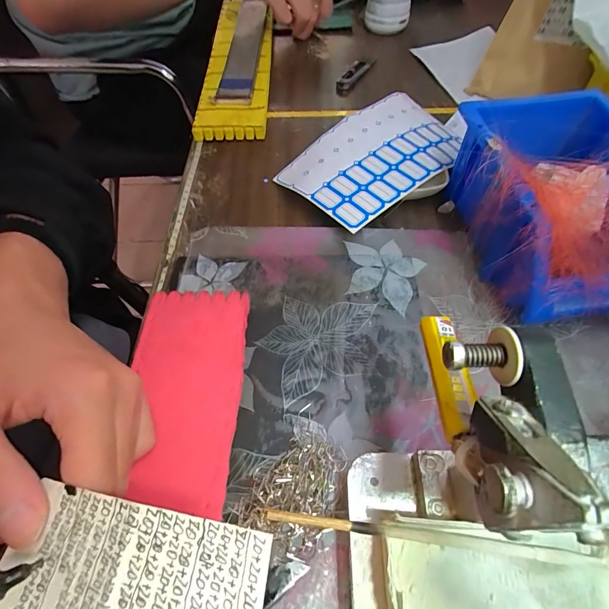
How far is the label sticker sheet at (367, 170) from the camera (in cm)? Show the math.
Opposite edges: (309, 202), (433, 116)
Actual size across the view ≈ 15.2 cm
Size in the image = √((433 - 309)² + (202 - 116)²) = 151 px
Focal length ≈ 360 px
Depth = focal length × actual size / size in the image = 360 × 15.2 / 151 = 36.2 cm
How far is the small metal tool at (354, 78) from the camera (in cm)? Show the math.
Opposite edges: (366, 61), (337, 93)
Actual size across the view ≈ 5.7 cm
Size in the image = √((366 - 337)² + (93 - 61)²) = 43 px
Depth = focal length × actual size / size in the image = 360 × 5.7 / 43 = 47.7 cm
